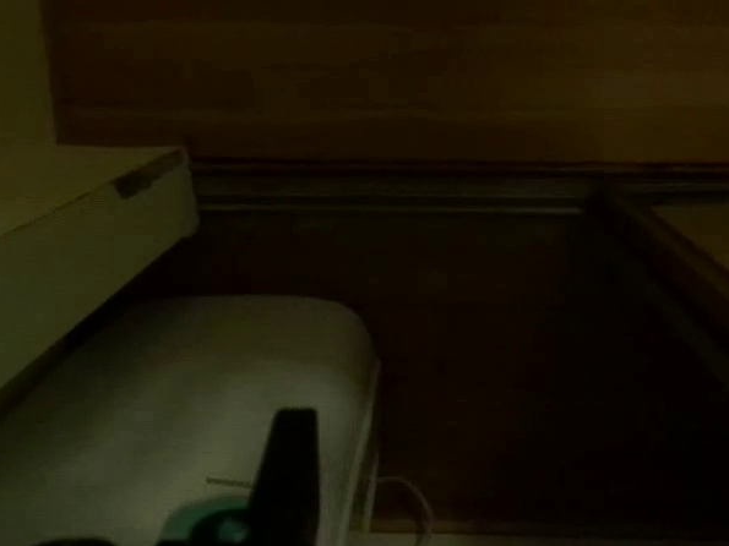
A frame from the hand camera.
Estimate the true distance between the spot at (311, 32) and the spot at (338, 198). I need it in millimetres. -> 203 mm
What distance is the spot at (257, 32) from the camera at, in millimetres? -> 1098 mm
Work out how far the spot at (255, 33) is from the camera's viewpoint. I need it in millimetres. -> 1100 mm
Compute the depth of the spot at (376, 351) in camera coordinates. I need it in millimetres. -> 1207 mm
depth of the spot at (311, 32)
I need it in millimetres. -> 1092 mm
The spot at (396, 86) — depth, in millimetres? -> 1103 mm
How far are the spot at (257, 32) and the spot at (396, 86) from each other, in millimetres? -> 177 mm
